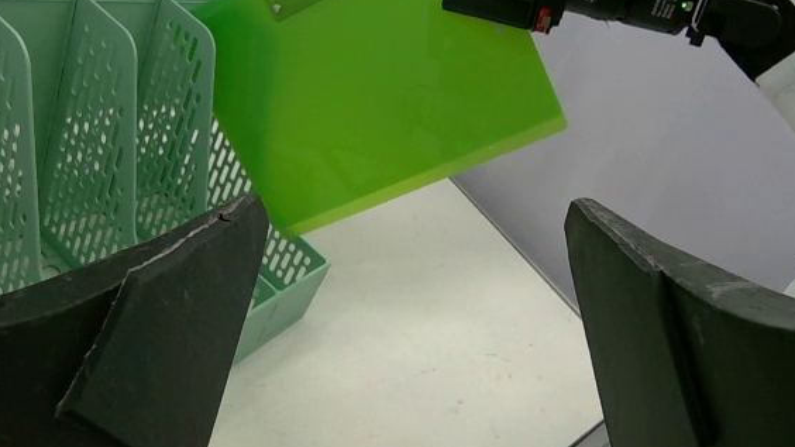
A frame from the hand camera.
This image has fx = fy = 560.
[INFO] the bright green clipboard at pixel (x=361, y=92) distance along gripper axis: 11in
[INFO] the bright green clipboard left or right of hand: left
